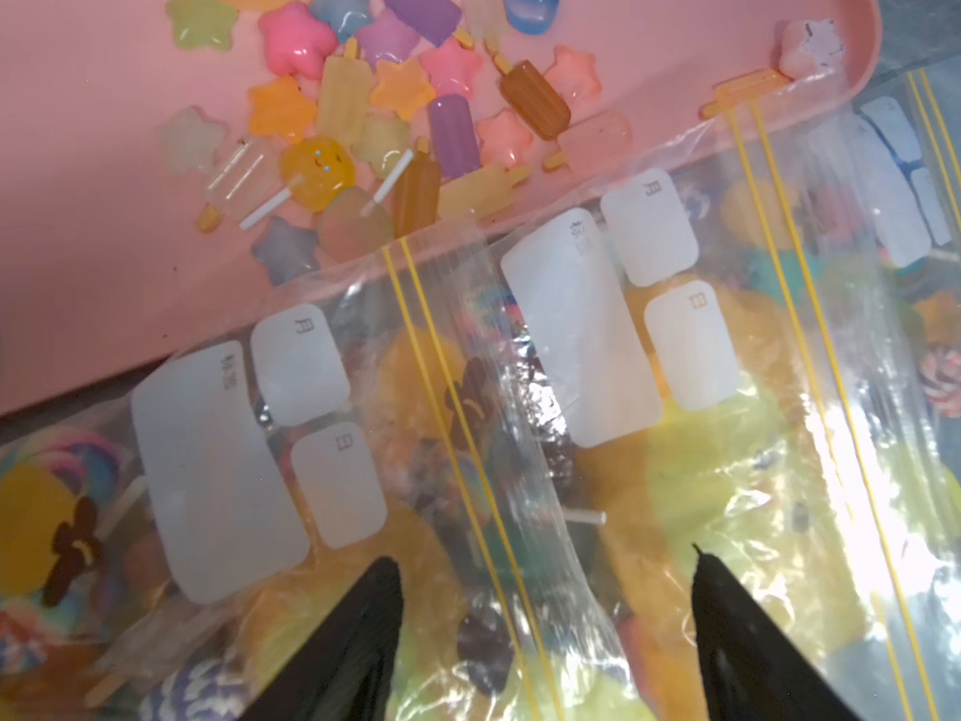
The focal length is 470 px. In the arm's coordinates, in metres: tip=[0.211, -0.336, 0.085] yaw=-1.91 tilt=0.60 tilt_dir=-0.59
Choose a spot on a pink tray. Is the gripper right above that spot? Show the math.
Pink tray: at (53, 248)
Spot straight below the gripper: (528, 526)
Error right in the picture ≈ -0.147 m
Error up in the picture ≈ 0.077 m
Picture right, in the arm's axes = (cos(yaw), sin(yaw)) = (cos(-1.91), sin(-1.91)) = (-0.333, -0.943)
Picture up, in the arm's axes = (-sin(yaw), cos(yaw)) = (0.943, -0.333)
Move = error right × picture right + error up × picture up = -0.147 × (-0.333, -0.943) + 0.077 × (0.943, -0.333) = (0.122, 0.113) m
Target = tip + move = (0.211, -0.336) + (0.122, 0.113) = (0.333, -0.223) m
Length of the move = √(0.122² + 0.113²) = 0.166 m
Lined up (within 0.02 m)? 0.166 ≥ 0.02, so no
